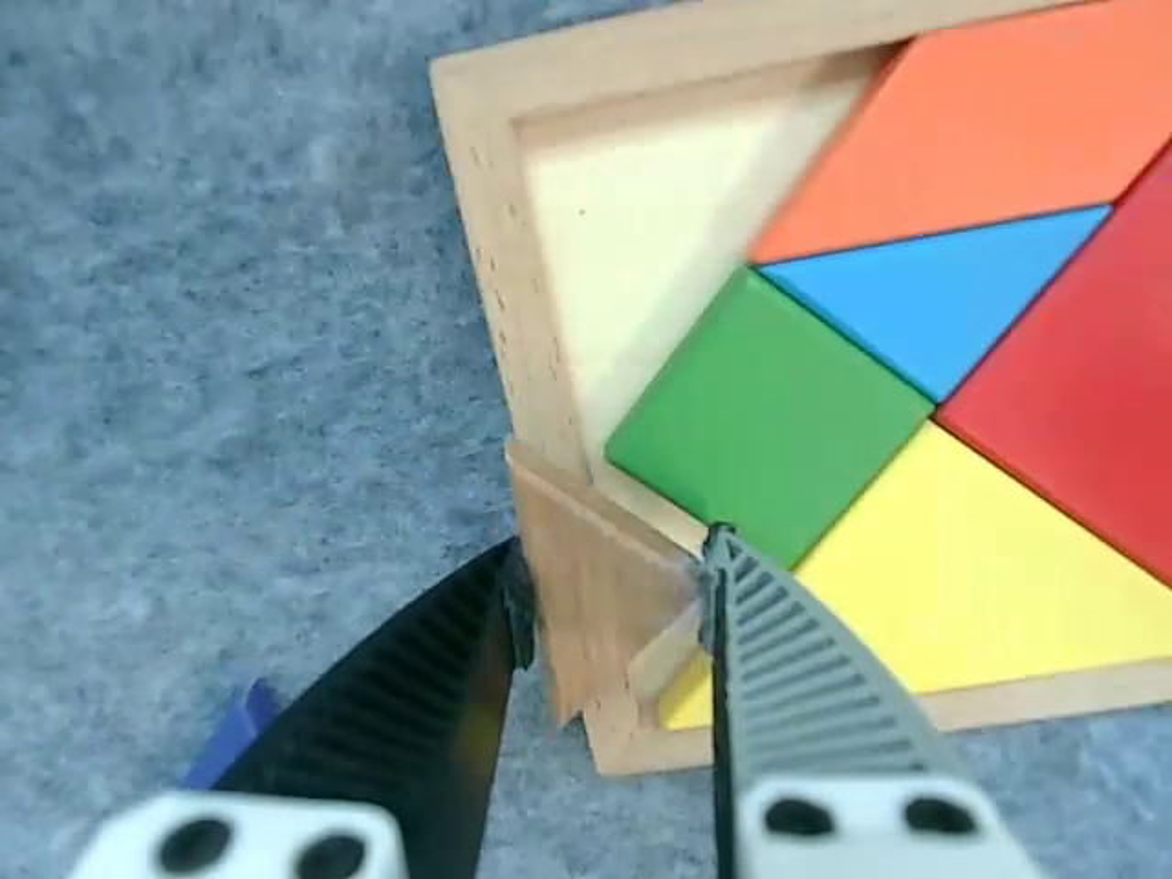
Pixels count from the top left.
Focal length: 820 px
**How far do you reckon the green square at (766, 420) is from the big yellow triangle at (962, 577), in mm?**
About 41mm

**What's the green square's width, in mm?**
About 35mm

